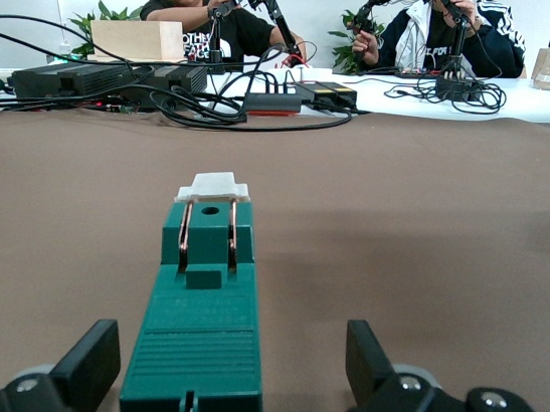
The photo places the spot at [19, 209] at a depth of 291 mm.
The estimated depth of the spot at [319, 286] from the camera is 216 mm.
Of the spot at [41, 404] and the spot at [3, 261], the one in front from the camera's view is the spot at [41, 404].
